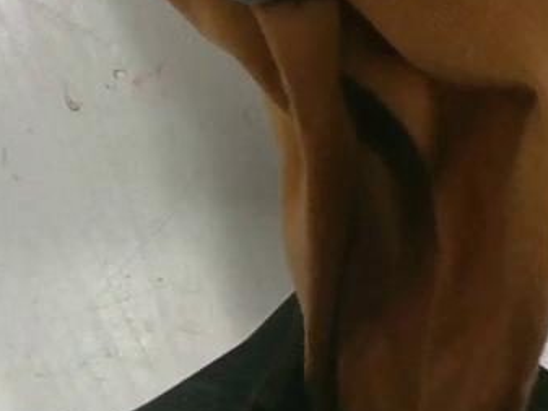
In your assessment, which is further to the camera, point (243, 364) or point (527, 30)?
point (243, 364)

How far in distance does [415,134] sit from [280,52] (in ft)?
0.063

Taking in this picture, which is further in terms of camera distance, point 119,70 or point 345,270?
point 119,70

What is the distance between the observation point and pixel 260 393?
0.088 metres

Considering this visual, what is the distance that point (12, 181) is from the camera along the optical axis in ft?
0.505

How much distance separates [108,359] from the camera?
0.573 ft

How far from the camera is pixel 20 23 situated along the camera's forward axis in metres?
0.142

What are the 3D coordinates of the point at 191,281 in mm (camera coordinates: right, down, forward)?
(-18, 18, 168)

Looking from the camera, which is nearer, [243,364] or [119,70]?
[243,364]

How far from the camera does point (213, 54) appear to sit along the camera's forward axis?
0.485 ft

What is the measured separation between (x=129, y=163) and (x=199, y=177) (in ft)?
0.048

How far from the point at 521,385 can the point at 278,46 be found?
0.047 meters

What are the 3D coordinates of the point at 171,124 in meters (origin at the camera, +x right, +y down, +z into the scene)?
(-0.020, -0.017, 0.153)

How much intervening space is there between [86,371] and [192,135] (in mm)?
64

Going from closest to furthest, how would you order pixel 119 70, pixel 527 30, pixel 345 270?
pixel 527 30 → pixel 345 270 → pixel 119 70

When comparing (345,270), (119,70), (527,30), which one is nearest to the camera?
(527,30)

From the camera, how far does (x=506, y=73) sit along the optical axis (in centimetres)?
7.3

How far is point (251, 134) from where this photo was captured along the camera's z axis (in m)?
0.155

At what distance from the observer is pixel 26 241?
160 mm

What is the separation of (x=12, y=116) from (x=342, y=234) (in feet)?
0.275

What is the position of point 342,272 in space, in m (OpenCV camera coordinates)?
(0.010, 0.009, 0.096)

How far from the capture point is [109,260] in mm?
164
